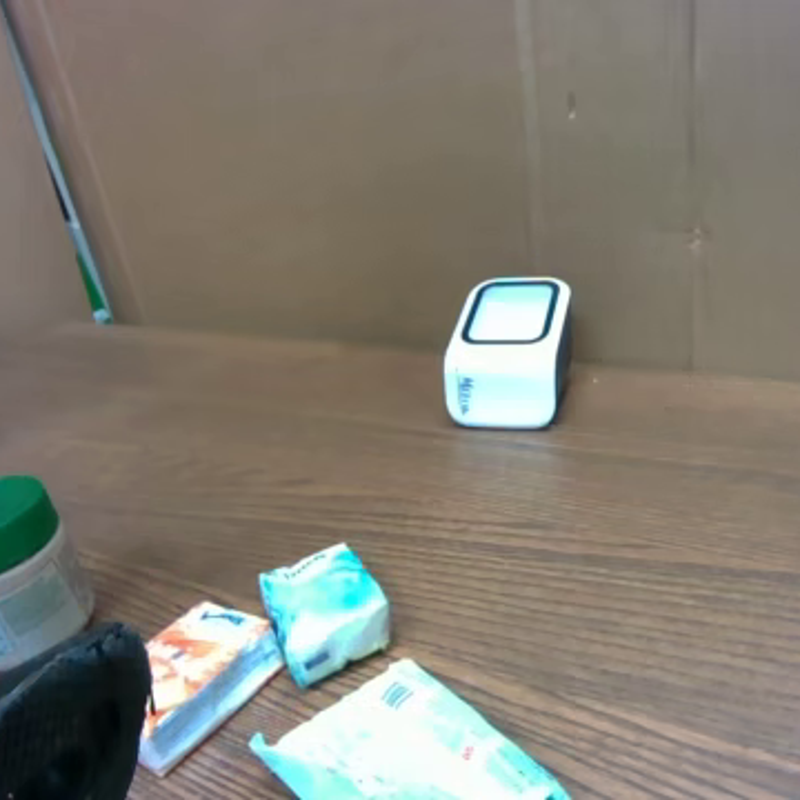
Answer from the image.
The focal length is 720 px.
[request] Do you know how wide the Kleenex pack near x=323, y=598 is in cm? A rough figure will do. Just the number.
[reply] 5
